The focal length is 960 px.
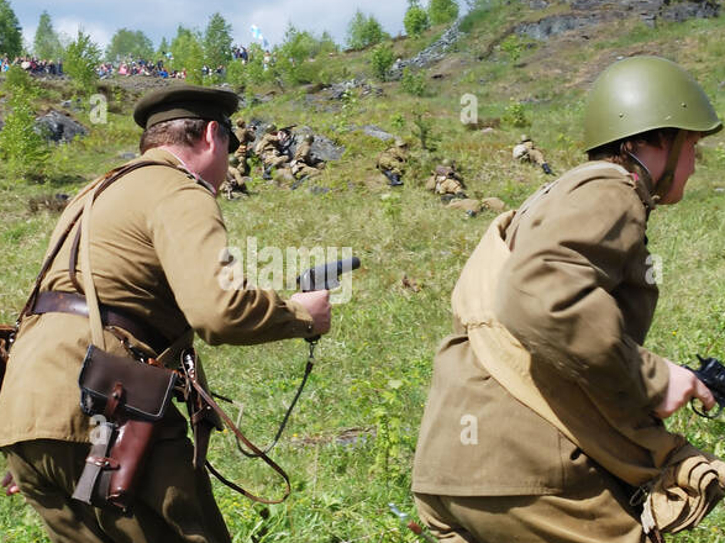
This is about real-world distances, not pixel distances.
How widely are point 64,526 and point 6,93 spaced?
45.9 meters

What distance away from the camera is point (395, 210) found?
62.7 ft

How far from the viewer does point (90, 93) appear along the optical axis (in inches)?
2106

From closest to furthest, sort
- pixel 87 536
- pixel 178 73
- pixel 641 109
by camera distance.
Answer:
1. pixel 641 109
2. pixel 87 536
3. pixel 178 73

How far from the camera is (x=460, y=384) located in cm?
268

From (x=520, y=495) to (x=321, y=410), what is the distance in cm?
539

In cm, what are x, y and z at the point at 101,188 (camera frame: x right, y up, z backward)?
(-91, 29, -329)

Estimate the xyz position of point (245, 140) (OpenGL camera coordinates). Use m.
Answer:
(-3.48, 3.85, -28.28)

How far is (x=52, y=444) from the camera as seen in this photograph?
3.02 metres

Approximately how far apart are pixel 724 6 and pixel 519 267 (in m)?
74.1

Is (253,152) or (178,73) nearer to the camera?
(253,152)

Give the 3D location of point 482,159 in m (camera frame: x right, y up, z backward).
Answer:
(3.10, 2.91, -25.82)

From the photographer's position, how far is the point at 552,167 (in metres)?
26.0

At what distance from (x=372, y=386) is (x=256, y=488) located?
138 centimetres

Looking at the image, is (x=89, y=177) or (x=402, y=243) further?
(x=89, y=177)

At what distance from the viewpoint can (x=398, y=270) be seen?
14.2 metres

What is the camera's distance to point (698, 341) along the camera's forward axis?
355 inches

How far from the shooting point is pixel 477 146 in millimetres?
27926

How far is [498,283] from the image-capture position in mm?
2599

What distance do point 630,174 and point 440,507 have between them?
1.06 m

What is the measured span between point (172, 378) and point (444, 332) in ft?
24.6

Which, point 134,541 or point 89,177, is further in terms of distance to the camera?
point 89,177

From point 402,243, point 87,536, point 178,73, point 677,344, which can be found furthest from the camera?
point 178,73
